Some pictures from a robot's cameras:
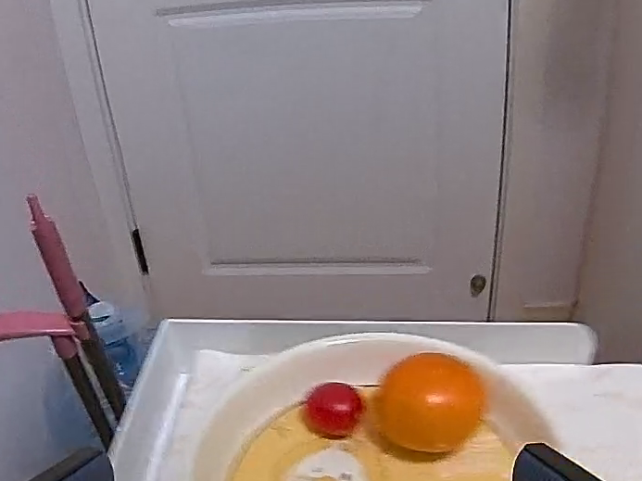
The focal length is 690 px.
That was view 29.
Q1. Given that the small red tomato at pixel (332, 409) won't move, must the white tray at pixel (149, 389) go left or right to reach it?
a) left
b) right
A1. b) right

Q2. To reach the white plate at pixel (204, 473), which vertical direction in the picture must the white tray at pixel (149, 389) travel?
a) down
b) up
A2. a) down

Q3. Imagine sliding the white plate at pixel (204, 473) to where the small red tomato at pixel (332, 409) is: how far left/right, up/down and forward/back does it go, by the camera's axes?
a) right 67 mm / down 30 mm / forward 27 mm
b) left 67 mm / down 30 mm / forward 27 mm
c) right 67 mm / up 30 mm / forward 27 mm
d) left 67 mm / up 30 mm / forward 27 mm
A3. c) right 67 mm / up 30 mm / forward 27 mm

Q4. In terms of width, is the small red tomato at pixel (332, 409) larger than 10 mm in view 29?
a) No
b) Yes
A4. b) Yes

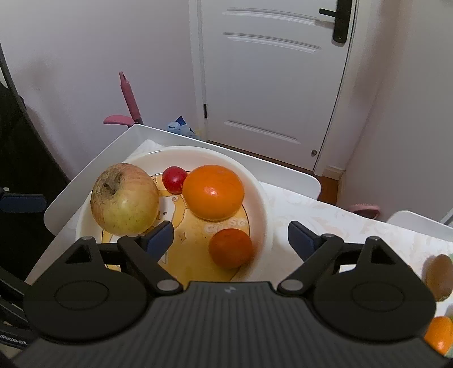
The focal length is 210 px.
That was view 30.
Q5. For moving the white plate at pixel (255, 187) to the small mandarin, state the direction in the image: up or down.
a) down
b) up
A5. a) down

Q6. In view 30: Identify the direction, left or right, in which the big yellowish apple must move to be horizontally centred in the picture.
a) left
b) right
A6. b) right

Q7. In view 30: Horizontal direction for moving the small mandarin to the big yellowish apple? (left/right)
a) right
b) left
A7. b) left

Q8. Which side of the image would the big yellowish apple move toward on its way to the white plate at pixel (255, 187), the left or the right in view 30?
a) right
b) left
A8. a) right

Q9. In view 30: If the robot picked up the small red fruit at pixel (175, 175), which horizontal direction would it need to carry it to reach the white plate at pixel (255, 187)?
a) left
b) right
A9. b) right

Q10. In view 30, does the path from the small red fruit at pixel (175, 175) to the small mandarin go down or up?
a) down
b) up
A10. a) down

